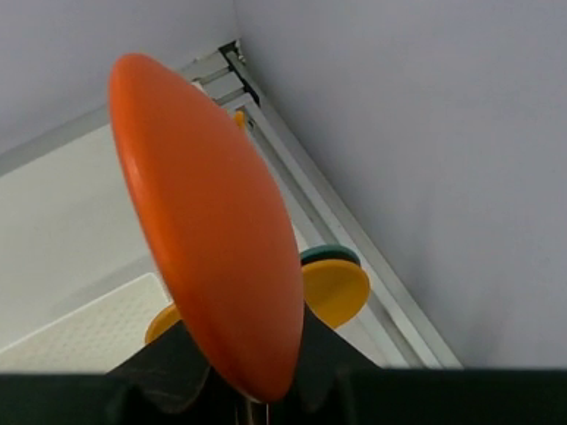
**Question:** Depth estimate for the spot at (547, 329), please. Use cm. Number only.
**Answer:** 30.6

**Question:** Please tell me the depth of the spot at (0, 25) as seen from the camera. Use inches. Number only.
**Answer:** 16.0

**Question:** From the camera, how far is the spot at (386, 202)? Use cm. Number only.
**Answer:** 41.4

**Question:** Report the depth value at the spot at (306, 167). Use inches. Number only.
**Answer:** 19.4

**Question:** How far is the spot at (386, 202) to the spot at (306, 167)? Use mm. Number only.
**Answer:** 99

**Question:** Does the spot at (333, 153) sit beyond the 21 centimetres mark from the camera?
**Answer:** yes

